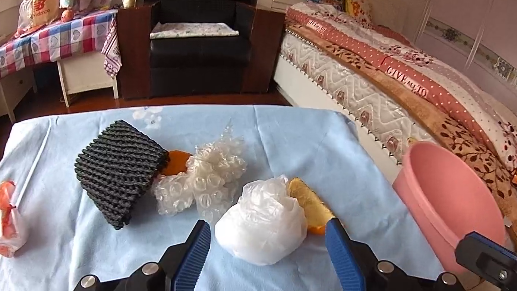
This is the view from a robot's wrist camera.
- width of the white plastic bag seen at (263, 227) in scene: 6.3 centimetres
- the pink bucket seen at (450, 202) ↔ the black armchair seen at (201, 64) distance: 122.5 centimetres
